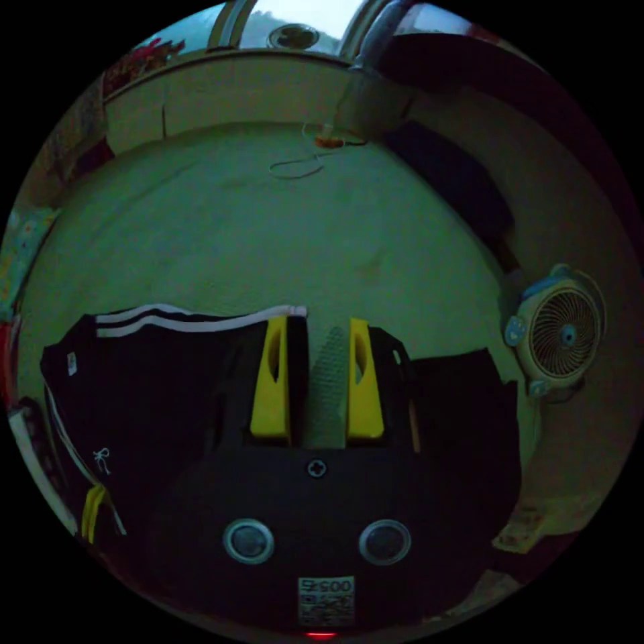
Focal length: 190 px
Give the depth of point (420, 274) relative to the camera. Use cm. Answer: Roughly 38.7 cm from the viewpoint.
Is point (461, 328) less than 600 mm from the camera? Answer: Yes.
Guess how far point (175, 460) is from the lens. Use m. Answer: Roughly 0.169 m.
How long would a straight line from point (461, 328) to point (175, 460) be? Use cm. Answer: They're about 56.3 cm apart.
